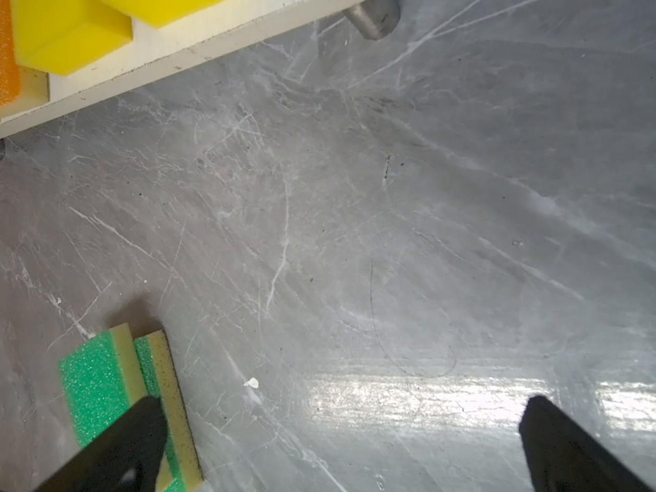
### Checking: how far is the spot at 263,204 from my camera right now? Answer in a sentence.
It's about 24.5 cm away.

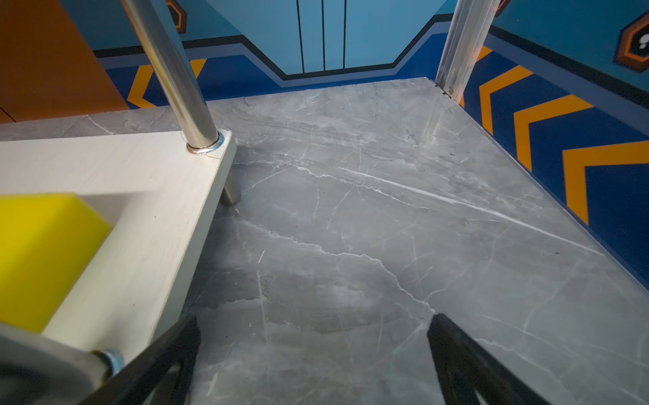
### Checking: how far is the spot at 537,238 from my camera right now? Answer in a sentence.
It's about 19.4 cm away.

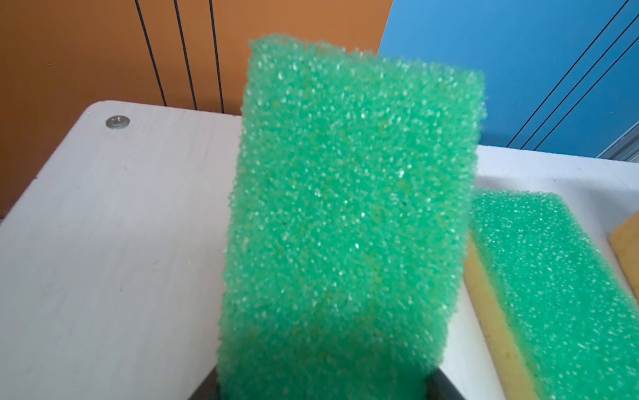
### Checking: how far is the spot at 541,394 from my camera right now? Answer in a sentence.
It's about 9.9 cm away.

